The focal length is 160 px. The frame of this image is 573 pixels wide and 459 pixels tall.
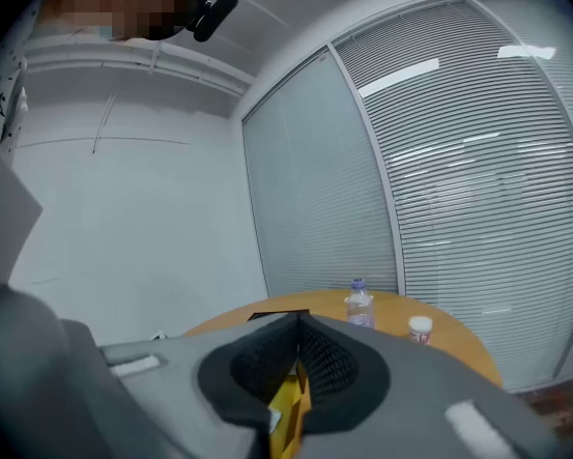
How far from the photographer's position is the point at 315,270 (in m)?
1.00

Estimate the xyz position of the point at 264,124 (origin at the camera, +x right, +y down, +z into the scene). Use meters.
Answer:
(-0.208, -0.944, 1.273)

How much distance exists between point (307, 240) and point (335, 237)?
211mm

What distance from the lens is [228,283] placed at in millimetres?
1340

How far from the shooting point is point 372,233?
0.73 m

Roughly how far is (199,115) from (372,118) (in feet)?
5.95

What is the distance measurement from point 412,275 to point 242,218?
1.43m

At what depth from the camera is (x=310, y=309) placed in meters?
0.65

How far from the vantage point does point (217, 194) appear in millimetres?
1463

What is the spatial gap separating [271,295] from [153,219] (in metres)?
1.19

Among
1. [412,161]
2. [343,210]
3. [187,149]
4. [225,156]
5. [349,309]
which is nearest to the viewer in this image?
[349,309]

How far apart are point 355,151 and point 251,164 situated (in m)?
1.01

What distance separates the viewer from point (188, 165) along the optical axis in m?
1.32

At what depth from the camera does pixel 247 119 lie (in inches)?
58.21

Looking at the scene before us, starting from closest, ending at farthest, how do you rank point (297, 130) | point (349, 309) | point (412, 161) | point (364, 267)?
point (349, 309) < point (412, 161) < point (364, 267) < point (297, 130)

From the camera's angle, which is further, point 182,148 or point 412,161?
point 182,148

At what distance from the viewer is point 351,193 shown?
79.4 cm

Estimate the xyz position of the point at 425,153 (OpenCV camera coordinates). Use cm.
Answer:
(61.9, -35.2, 51.6)

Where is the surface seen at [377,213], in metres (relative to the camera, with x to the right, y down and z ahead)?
(0.453, -0.081, 0.705)

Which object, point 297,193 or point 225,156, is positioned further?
point 225,156

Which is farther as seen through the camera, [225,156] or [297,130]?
[225,156]

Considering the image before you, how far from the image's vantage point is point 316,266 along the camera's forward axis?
38.99 inches

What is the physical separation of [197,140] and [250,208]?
0.95 m
